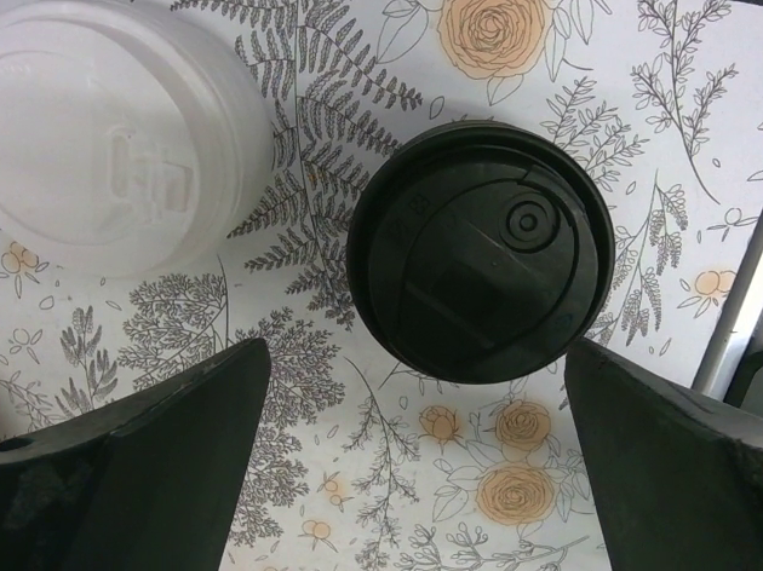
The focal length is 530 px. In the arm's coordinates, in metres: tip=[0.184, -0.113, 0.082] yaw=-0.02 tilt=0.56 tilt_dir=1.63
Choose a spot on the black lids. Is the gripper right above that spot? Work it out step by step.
Black lids: at (478, 251)
Spot straight below the gripper: (418, 327)
Error right in the picture: about 0.019 m
Error up in the picture: about 0.024 m
Picture right, in the arm's axes = (cos(yaw), sin(yaw)) = (cos(-0.02), sin(-0.02)) = (1.000, -0.020)
Picture up, in the arm's axes = (-sin(yaw), cos(yaw)) = (0.020, 1.000)
Move = error right * picture right + error up * picture up = 0.019 * (1.000, -0.020) + 0.024 * (0.020, 1.000) = (0.019, 0.024) m
New position = tip + move = (0.184, -0.113) + (0.019, 0.024) = (0.203, -0.089) m
Length of the move = sqrt(0.019^2 + 0.024^2) = 0.031 m
Lined up (within 0.02 m)? 0.031 >= 0.02, so no
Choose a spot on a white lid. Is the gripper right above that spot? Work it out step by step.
White lid: at (99, 137)
Spot straight below the gripper: (418, 327)
Error right in the picture: about -0.095 m
Error up in the picture: about 0.059 m
Picture right, in the arm's axes = (cos(yaw), sin(yaw)) = (cos(-0.02), sin(-0.02)) = (1.000, -0.020)
Picture up, in the arm's axes = (-sin(yaw), cos(yaw)) = (0.020, 1.000)
Move = error right * picture right + error up * picture up = -0.095 * (1.000, -0.020) + 0.059 * (0.020, 1.000) = (-0.094, 0.061) m
New position = tip + move = (0.184, -0.113) + (-0.094, 0.061) = (0.090, -0.052) m
Length of the move = sqrt((-0.094)^2 + 0.061^2) = 0.112 m
Lined up (within 0.02 m)? 0.112 >= 0.02, so no
